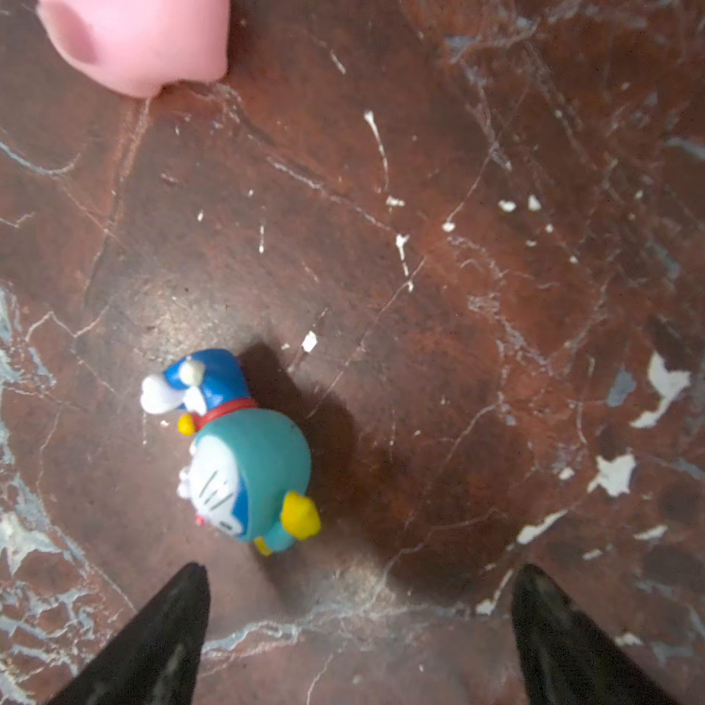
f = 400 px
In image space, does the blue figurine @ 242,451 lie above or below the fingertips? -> In the photo, the blue figurine @ 242,451 is above the fingertips.
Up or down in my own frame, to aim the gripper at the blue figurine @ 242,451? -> In the gripper frame, pointing straight at the blue figurine @ 242,451 requires the gripper to move up.
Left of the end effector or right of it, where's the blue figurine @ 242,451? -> To line up with the blue figurine @ 242,451, the gripper must shift left.
